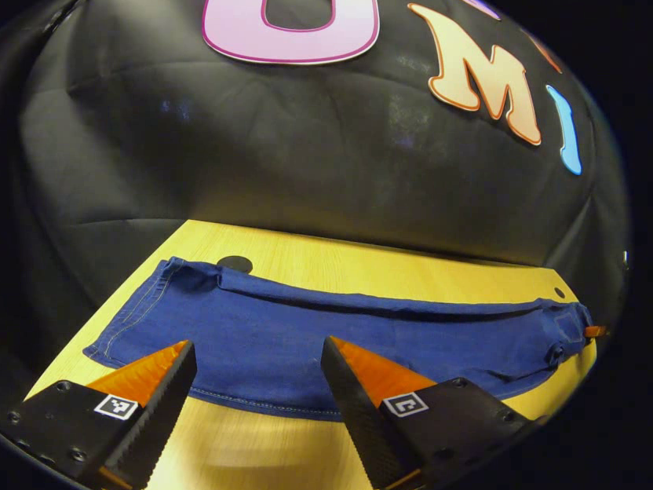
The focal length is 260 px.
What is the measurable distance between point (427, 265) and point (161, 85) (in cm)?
57.3

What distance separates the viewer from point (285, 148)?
1.152 feet

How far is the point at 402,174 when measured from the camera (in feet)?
1.276

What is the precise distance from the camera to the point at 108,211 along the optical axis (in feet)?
1.097

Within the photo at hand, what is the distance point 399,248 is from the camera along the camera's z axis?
0.469 meters

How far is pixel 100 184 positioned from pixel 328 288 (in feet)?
1.485

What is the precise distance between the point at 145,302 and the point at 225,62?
1.311 ft

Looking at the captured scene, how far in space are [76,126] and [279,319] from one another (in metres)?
0.516

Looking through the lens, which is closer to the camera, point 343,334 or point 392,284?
point 343,334

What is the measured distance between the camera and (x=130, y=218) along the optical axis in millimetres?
362

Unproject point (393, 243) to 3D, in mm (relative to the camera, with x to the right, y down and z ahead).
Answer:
(127, -2, 462)

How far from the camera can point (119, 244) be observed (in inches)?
14.56

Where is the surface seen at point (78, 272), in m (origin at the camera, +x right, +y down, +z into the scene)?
(-0.525, 0.072, 0.342)

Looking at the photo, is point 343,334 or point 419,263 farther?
point 419,263

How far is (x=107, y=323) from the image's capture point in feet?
0.560

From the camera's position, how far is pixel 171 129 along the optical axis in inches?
11.94
